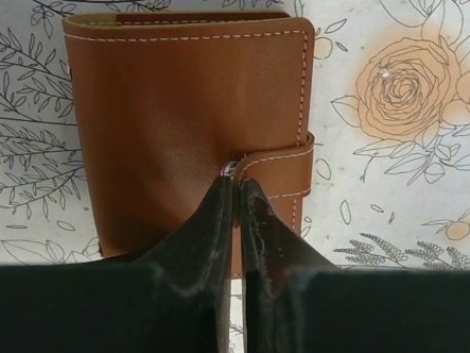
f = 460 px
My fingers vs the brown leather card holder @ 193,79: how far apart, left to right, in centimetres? 1.3cm to the left
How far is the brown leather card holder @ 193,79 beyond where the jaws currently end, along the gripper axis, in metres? 0.019m
